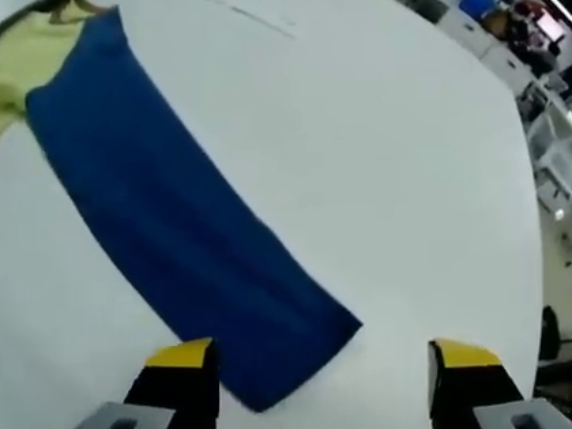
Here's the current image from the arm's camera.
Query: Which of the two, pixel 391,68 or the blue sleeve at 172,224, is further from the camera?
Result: Pixel 391,68 lies farther out.
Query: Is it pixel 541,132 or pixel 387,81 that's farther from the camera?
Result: Pixel 541,132 is the farther one.
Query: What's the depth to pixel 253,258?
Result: Approximately 17.5 cm.
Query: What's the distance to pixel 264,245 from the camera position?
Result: Approximately 18.1 cm.
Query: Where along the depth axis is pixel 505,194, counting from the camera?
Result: Roughly 31.2 cm.
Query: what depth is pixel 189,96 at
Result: Looks like 22.9 cm.
